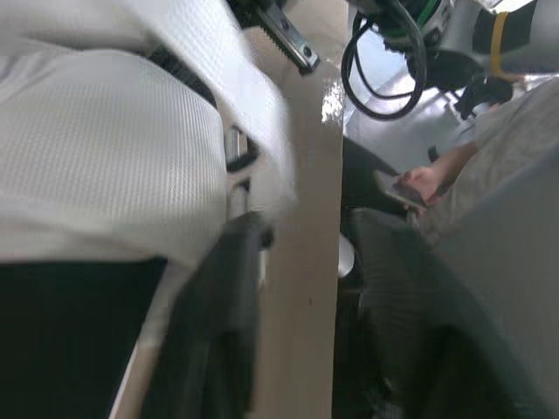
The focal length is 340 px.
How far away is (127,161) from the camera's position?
0.091m

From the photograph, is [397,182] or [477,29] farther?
[397,182]

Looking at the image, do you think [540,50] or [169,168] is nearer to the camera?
[169,168]

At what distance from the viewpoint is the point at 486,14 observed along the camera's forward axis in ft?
0.965

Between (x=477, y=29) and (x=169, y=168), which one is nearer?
(x=169, y=168)

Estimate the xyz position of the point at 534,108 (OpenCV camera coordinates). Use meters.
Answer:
(0.602, -0.235, 0.826)

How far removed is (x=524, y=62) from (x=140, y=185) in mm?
325

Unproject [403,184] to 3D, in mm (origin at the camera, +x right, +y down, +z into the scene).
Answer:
(296, -55, 858)

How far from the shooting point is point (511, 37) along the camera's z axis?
0.282 metres

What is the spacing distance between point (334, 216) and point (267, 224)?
0.582 ft

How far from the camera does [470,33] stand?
297 mm

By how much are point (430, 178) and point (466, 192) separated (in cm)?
9.2

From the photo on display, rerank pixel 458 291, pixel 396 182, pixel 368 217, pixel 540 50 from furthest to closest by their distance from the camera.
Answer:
pixel 396 182 → pixel 540 50 → pixel 368 217 → pixel 458 291

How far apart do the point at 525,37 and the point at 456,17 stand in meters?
0.056

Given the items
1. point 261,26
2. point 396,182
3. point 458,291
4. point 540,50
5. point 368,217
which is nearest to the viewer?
point 458,291

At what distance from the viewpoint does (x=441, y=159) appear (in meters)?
0.935

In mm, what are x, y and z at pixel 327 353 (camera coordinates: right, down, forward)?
(26, 85, 198)

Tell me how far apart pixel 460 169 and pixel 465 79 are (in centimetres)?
66.4

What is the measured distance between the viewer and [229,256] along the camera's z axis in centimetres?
7.0

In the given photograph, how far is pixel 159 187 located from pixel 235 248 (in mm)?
33

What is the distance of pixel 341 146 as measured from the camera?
0.998 feet

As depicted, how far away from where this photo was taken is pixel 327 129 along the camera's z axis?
307 mm

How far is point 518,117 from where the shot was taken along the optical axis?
2.784 ft
